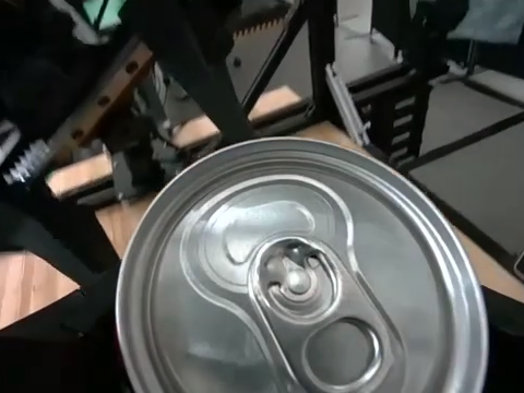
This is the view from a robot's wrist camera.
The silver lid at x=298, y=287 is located 4.3 centimeters from the end effector's fingertips.
